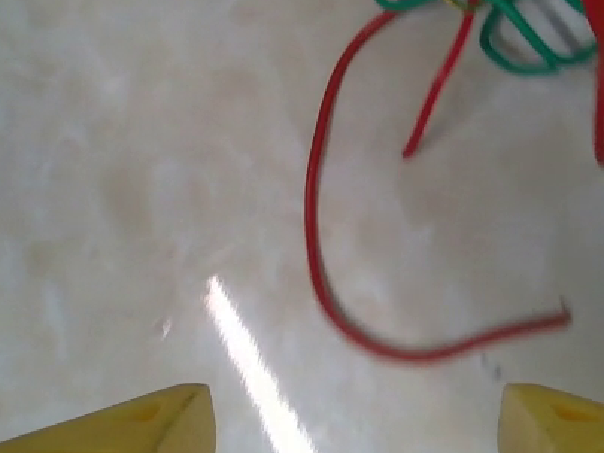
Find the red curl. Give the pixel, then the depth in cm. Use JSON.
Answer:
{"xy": [355, 336], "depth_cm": 17.9}

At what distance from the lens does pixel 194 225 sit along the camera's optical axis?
0.196m

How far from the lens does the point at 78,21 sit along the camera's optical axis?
213mm

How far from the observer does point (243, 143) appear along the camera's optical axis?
7.58 inches

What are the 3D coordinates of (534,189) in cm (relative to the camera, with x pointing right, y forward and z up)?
(6.8, 16.5, 1.1)

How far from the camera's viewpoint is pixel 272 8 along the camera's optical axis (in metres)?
0.192

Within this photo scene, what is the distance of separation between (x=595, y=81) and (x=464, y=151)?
0.139 ft

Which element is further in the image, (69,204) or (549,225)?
(69,204)

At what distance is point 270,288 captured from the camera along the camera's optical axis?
18.8 centimetres

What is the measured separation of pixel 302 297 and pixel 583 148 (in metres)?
0.095

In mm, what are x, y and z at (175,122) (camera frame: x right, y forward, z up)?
(-42, 200, 35)

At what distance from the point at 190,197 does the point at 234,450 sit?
0.082m

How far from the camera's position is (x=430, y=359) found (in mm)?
173

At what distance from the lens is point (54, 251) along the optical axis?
0.693 feet

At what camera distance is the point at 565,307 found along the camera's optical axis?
0.531 ft

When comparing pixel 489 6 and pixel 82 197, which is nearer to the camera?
pixel 489 6

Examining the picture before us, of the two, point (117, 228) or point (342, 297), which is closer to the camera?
point (342, 297)

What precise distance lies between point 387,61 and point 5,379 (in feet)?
0.556
